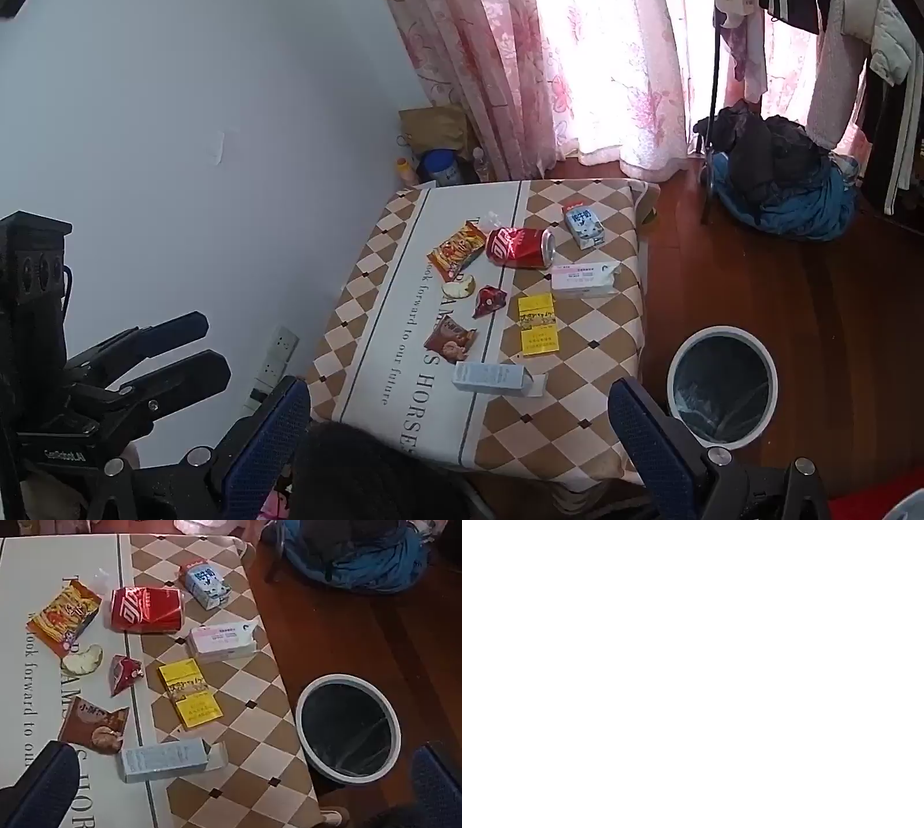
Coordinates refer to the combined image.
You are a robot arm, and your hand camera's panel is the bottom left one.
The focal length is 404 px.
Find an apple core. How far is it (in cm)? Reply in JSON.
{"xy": [82, 663], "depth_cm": 54.7}
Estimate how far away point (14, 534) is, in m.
1.166
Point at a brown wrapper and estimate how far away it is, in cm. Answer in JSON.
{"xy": [96, 725], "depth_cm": 48.3}
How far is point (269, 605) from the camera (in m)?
1.336
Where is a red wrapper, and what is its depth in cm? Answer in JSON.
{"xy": [122, 674], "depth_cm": 52.7}
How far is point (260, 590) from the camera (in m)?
1.367
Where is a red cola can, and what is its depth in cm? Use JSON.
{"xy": [147, 608], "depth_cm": 57.9}
